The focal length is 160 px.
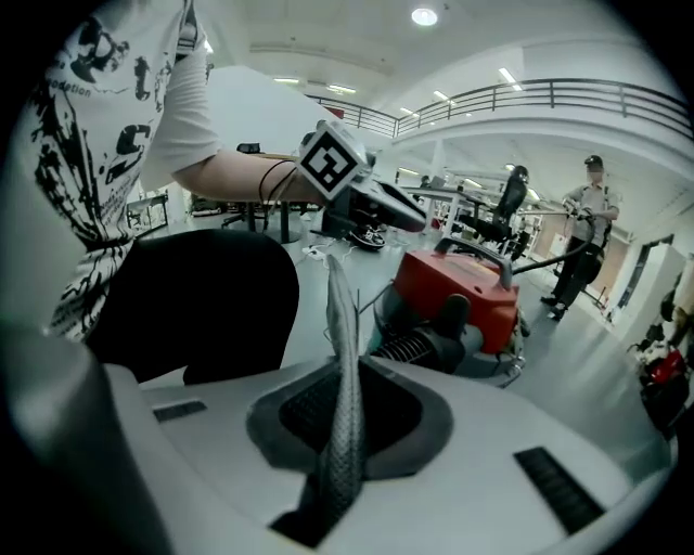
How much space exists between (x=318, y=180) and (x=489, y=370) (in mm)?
349

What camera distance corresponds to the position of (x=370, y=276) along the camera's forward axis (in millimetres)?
1154

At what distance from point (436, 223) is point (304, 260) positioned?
4.430 meters

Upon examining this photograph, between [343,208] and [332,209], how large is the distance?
0.016 meters

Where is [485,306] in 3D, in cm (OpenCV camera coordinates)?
(16.1, 3.8, 16.6)

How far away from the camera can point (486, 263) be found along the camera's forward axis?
30.7cm

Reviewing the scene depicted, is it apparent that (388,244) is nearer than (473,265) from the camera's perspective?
No

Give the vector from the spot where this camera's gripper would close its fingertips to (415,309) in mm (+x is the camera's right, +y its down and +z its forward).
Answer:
(100, -2, 124)

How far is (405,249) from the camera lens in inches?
73.49

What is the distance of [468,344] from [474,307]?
4.6 cm

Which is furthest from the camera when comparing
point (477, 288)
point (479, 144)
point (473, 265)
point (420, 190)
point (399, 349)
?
point (479, 144)

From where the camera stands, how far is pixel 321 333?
2.148 feet

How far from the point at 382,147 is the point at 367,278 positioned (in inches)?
253.01

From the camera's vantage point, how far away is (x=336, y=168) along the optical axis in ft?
0.569

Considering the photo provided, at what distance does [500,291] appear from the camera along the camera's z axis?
0.620 feet

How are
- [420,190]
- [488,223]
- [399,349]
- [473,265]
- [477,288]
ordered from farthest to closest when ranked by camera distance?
1. [420,190]
2. [488,223]
3. [473,265]
4. [477,288]
5. [399,349]

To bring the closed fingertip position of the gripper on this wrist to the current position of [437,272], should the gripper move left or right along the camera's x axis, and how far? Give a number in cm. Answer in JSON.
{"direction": "right", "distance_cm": 12.2}

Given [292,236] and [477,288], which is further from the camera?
[292,236]

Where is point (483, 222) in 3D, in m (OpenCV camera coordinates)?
(1.495, -0.604, 1.544)

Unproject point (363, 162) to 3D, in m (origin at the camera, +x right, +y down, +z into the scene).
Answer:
(0.012, -0.128, 0.163)

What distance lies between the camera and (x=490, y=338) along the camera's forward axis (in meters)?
0.172

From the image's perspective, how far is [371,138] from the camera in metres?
4.906

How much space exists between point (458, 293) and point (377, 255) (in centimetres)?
141.8

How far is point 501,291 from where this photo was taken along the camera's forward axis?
0.622 ft

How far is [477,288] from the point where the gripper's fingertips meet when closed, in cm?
19.1

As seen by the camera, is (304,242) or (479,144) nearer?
(304,242)
